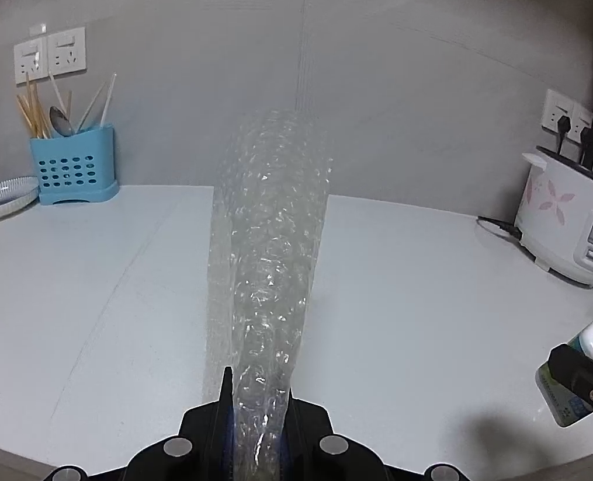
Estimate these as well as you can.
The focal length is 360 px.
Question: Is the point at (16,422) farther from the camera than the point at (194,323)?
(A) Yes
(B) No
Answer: B

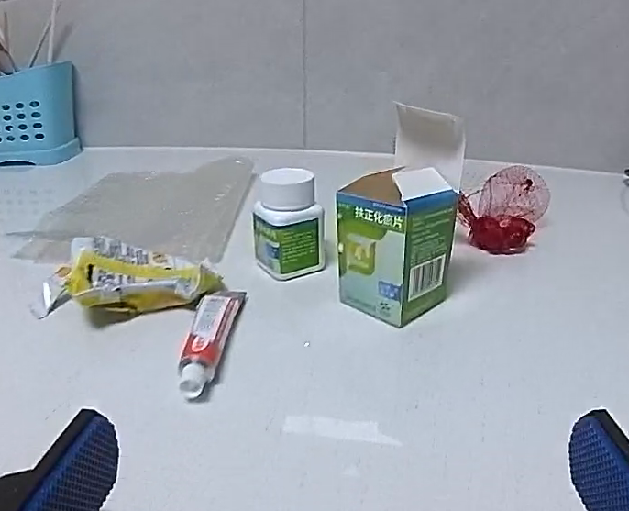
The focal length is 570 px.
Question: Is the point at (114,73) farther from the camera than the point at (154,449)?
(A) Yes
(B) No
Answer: A

